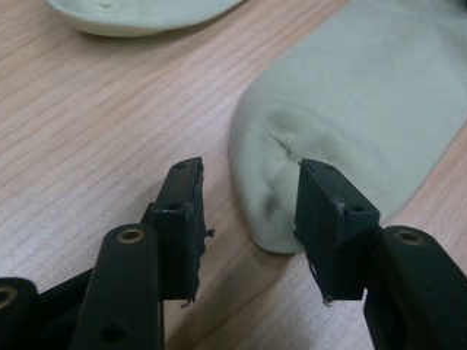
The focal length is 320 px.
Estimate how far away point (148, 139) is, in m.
0.119
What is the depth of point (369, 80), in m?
0.139
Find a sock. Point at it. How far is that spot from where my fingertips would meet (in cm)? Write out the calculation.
Where the fingertips would meet: pixel (250, 193), depth ~ 11.2 cm
Sock: pixel (362, 102), depth ~ 13.4 cm
Forward = object depth - fingertip depth = 13.4 - 11.2 = 2.2 cm
Right of the fingertips ~ 5.0 cm
Down from the fingertips ~ -3.7 cm
Straight-line distance = sqrt(forward**2 + right**2 + down**2) = sqrt(2.2**2 + 5.0**2 + (-3.7)**2) = 6.6 cm
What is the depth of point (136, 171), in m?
0.113
